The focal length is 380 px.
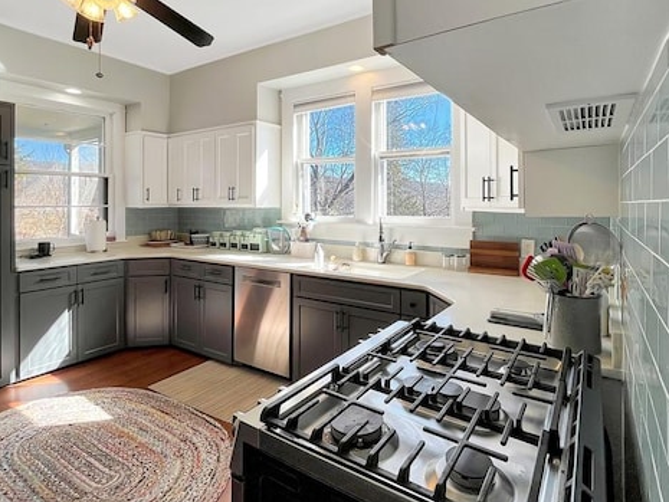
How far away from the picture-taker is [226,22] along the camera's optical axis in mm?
2998

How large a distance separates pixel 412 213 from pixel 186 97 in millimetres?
2854

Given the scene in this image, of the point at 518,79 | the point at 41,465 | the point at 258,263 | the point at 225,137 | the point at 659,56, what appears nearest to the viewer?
the point at 659,56

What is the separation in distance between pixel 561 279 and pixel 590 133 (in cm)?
51

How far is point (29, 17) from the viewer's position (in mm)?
3014

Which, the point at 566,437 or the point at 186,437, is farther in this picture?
the point at 186,437

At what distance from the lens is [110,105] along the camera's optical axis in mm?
4046

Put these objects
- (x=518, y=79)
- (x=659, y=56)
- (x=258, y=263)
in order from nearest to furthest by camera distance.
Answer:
(x=659, y=56) < (x=518, y=79) < (x=258, y=263)

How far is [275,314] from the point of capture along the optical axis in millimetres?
3039

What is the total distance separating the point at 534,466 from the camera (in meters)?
0.67

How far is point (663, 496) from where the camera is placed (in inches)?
23.9

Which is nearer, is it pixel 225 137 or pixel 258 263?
pixel 258 263

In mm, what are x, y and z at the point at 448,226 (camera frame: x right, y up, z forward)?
(868, 199, 2859)

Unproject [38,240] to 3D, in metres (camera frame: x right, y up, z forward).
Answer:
(-2.69, 0.12, 3.67)

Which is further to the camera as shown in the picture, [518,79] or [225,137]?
[225,137]

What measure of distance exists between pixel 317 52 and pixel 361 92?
0.49m

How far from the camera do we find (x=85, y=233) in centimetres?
395

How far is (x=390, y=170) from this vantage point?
3.18 meters

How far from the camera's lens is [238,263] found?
3.20 metres

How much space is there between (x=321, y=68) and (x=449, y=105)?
1.11m

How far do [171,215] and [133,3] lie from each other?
295 cm

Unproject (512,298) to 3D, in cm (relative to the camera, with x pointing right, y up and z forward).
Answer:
(92, -23, 196)

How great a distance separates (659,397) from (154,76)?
190 inches
